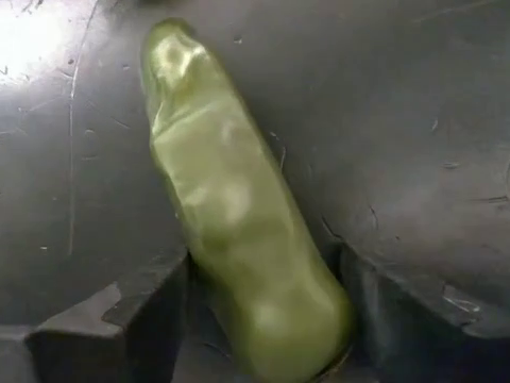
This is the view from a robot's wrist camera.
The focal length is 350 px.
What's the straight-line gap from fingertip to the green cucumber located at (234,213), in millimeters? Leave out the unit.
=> 25
